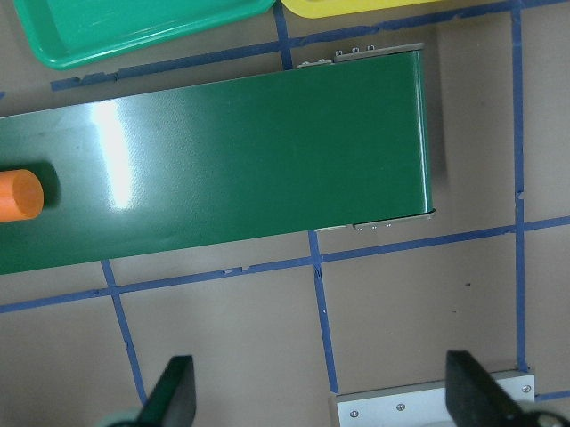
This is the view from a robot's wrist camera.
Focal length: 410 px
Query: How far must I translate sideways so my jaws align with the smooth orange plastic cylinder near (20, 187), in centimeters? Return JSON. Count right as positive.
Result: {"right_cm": -24.9}
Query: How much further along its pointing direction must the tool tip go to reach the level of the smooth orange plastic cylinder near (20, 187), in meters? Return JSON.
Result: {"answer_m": 0.214}
